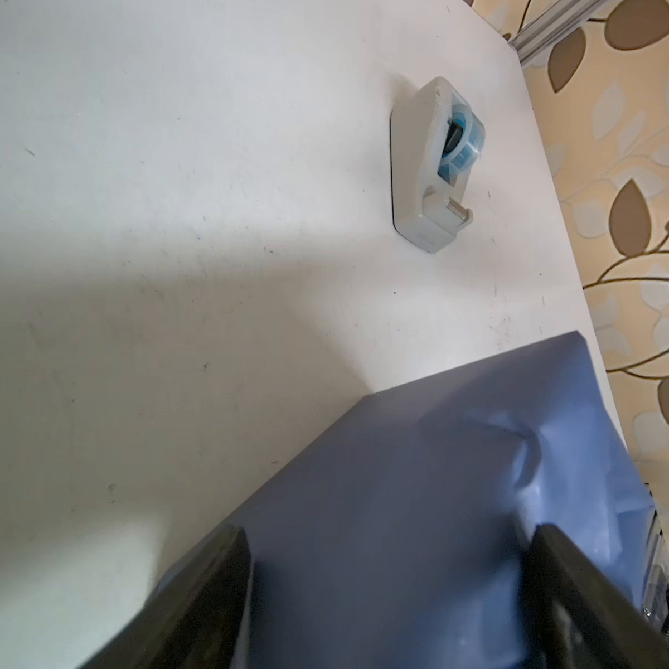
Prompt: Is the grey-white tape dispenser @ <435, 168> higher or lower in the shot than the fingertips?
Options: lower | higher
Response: higher

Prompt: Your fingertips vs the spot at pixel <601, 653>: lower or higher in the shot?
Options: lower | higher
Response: higher

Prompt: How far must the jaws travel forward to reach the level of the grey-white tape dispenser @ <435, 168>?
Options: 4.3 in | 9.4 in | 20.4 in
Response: 9.4 in

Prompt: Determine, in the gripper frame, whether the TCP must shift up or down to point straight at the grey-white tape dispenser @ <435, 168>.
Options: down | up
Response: up

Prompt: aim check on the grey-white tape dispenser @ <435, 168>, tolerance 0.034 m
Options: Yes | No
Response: No

